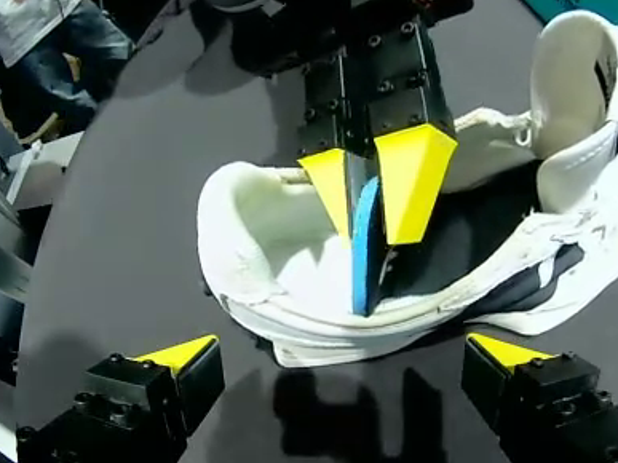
does the spot at pixel (310, 457) exceed 25 centimeters in distance from the camera
Answer in JSON.
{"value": false}

What's the camera's distance to the spot at pixel (125, 155) in cm? Answer in JSON.
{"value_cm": 29.7}

depth of the spot at pixel (542, 75)
Report lengths in cm. Answer in JSON.
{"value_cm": 9.6}

Let me know how far beyond the spot at pixel (511, 241) the spot at pixel (104, 275) sits along the viewing direction. Report lengths in cm. Answer in JSON.
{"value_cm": 14.3}

Next: the spot at pixel (110, 326) or the spot at pixel (393, 168), which is closer to the camera? Answer in JSON.
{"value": "spot at pixel (393, 168)"}

